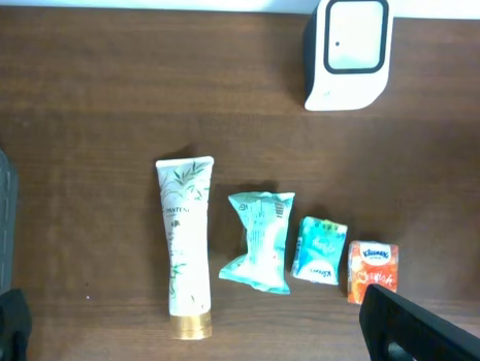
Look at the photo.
**Question:** Reading this photo right to left, which comes first, the gold cap @ (191,327) or the orange-and-white tissue pack @ (373,271)?
[A] the gold cap
[B] the orange-and-white tissue pack
**Answer:** [B]

**Question:** Which direction, left or right as seen in the image, should the orange-and-white tissue pack @ (373,271) be nudged to get it closer to the teal crumpled pouch @ (259,253)?
[A] right
[B] left
**Answer:** [B]

**Question:** Which is horizontally closer to the left edge of the image, the small teal-and-white sachet @ (320,251) or the gold cap @ (191,327)?
[A] the gold cap
[B] the small teal-and-white sachet
**Answer:** [A]

**Question:** Which way should the camera pan to push the small teal-and-white sachet @ (320,251) further from the centre of the view, right or left?
[A] right
[B] left
**Answer:** [B]

